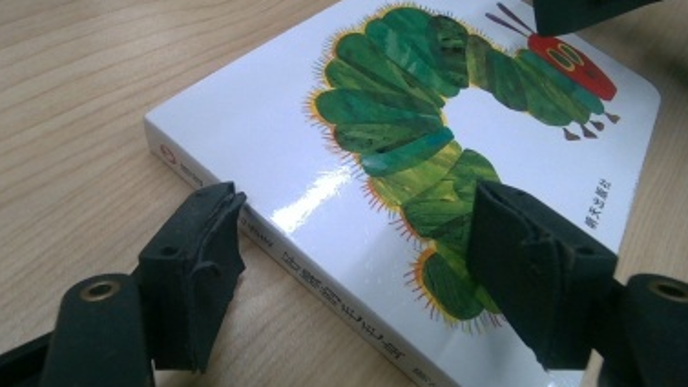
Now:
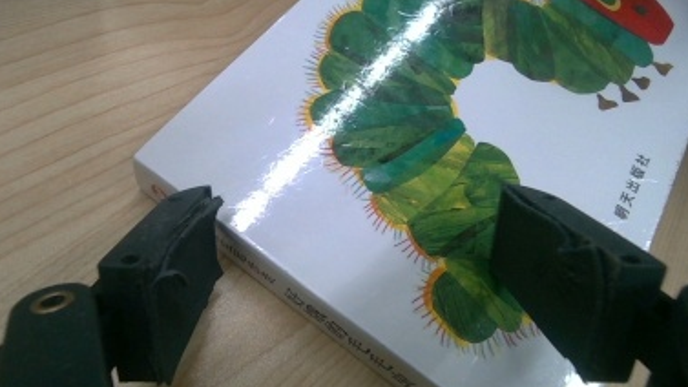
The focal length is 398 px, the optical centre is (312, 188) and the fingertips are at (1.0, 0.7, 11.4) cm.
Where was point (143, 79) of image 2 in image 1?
[137, 38]
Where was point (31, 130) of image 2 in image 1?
[29, 88]
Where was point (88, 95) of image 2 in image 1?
[83, 54]
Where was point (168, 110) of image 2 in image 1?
[162, 68]
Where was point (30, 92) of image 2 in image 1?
[26, 51]
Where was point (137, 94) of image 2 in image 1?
[132, 52]
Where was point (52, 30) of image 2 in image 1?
out of view
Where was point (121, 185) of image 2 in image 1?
[116, 139]
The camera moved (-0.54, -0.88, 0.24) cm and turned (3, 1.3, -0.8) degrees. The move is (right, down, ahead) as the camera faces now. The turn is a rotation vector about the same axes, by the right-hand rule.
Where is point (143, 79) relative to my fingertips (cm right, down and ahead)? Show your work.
In image 1: (137, 38)
Lens distortion: small
Corrected for the turn = (137, 38) rotated by (-3, -1.3, 0.8) degrees = (131, 58)
Parallax in y = 58 - 79 = -21 px
Pixels from centre = 58 - 188 = -130 px
Depth = (focal length * move down - pixels from centre * move ahead) / parallax = (398 * (-0.88) - (-130) * 0.24) / (-21) = (-350.24 - (-31.2)) / (-21) = -319.04 / (-21) = 15.2 cm
Right of the camera = (x - centre x) * depth / focal length = (143 - 312) * 15.2 / 398 = -6.5 cm
Down from the camera = (y - centre y) * depth / focal length = (79 - 188) * 15.2 / 398 = -4.2 cm
From the fingertips = (right, down, depth) - fingertips = (-6.5, -4.2, 15.2) - (1.0, 0.7, 11.4) = (-7.5, -4.9, 3.8) cm
Between the fingers? no
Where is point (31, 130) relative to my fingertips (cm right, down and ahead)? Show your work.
In image 1: (29, 88)
Lens distortion: small
Corrected for the turn = (29, 88) rotated by (-3, -1.3, 0.8) degrees = (20, 104)
Parallax in y = 104 - 130 = -26 px
Pixels from centre = 104 - 188 = -84 px
Depth = (focal length * move down - pixels from centre * move ahead) / parallax = (398 * (-0.88) - (-84) * 0.24) / (-26) = (-350.24 - (-20.16)) / (-26) = -330.08 / (-26) = 12.7 cm
Right of the camera = (x - centre x) * depth / focal length = (31 - 312) * 12.7 / 398 = -9.0 cm
Down from the camera = (y - centre y) * depth / focal length = (130 - 188) * 12.7 / 398 = -1.9 cm
From the fingertips = (right, down, depth) - fingertips = (-9.0, -1.9, 12.7) - (1.0, 0.7, 11.4) = (-10.0, -2.6, 1.3) cm
Between the fingers? no
